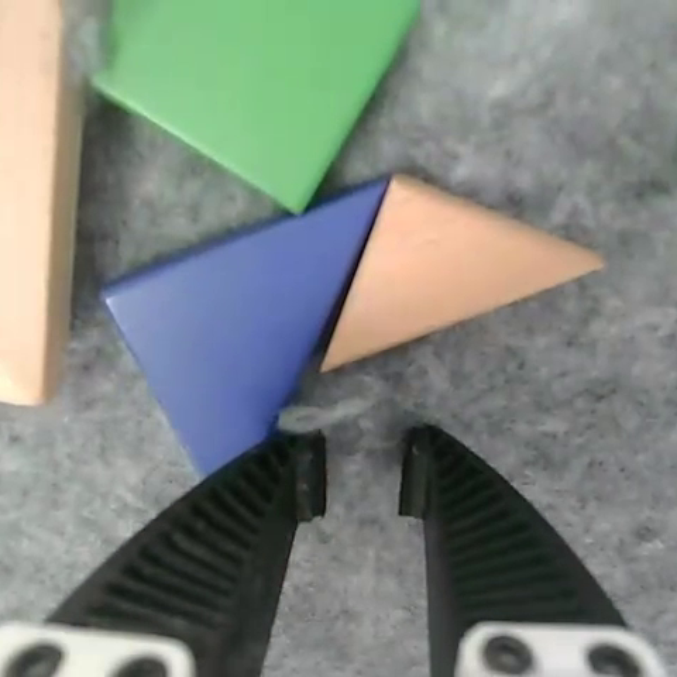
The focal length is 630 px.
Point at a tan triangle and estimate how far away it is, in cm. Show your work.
Location: (444, 268)
Edge pixels: (412, 177), (464, 319)
Apparent span = sqrt((464 - 412)**2 + (319 - 177)**2) = 151 px
Real span ~ 2.7 cm
Depth = focal length * real span / apparent span = 630 * 2.7 / 151 = 11.3 cm
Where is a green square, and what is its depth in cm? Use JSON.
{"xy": [254, 78], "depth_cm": 9.7}
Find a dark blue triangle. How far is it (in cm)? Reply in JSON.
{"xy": [240, 318], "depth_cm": 11.3}
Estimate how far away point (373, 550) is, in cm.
14.3
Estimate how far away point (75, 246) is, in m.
0.115
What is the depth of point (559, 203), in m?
0.115
